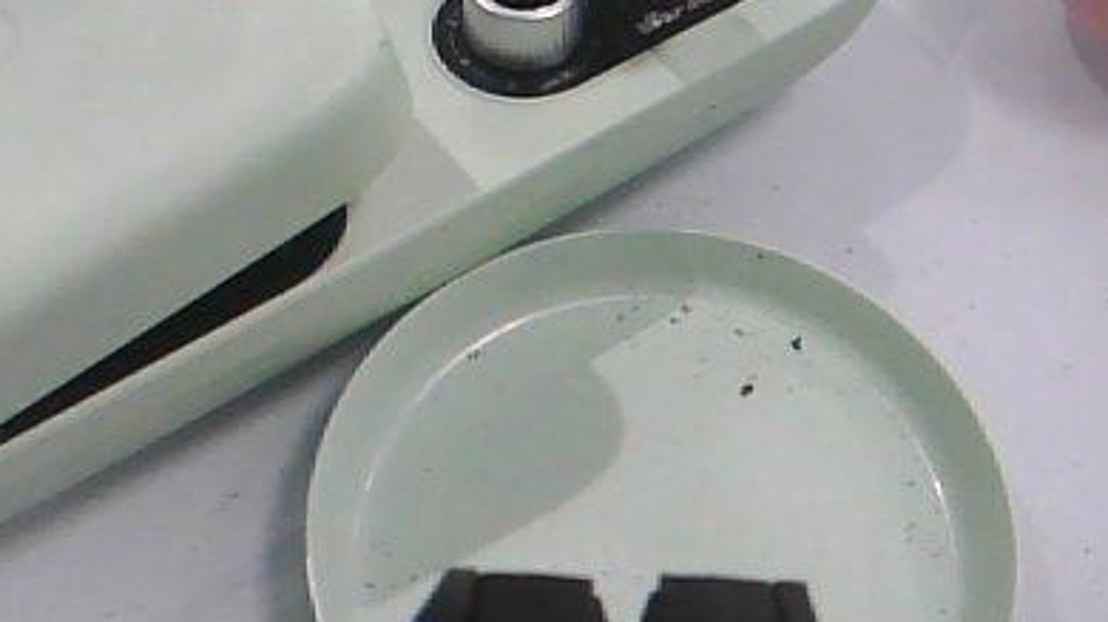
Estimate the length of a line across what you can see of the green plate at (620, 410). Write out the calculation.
Actual span ≈ 18.5 cm
Opposite edges: (328, 426), (1012, 540)
Apparent span = √((1012 - 328)² + (540 - 426)²) = 693 px
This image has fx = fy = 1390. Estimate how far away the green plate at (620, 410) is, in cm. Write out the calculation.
Depth = focal length × actual span / apparent span = 1390 × 18.5 / 693 = 37.1 cm
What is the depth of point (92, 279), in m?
0.30
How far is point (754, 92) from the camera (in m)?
0.42
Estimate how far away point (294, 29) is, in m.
0.32
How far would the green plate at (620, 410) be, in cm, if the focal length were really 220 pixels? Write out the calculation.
Depth = focal length × actual span / apparent span = 220 × 18.5 / 693 = 5.9 cm
